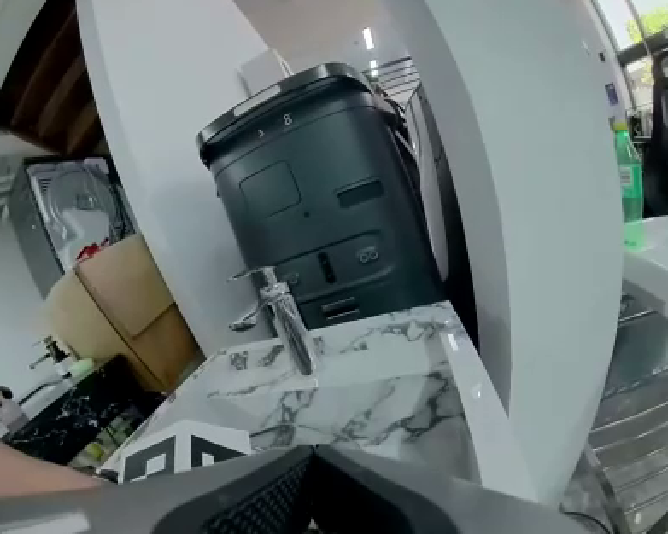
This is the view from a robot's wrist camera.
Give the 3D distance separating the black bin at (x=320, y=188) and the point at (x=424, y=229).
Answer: 31.1 cm
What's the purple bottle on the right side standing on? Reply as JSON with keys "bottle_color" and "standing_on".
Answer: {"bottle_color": "green, not purple", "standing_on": "white surface"}
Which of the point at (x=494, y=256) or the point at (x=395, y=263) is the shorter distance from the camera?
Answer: the point at (x=494, y=256)
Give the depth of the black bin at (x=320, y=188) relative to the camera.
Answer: 66.1 cm
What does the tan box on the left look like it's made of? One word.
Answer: Cardboard
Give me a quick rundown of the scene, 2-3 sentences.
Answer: A marble-patterned sink with a shiny faucet sits in front of the gripper, with a big dark appliance-like unit standing behind it between white walls. A cardboard box and another basin with a black marbled front are on the left. On the right there's a green bottle on a white surface, with a metal rack below it.
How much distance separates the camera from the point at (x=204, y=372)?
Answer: 39.9 cm
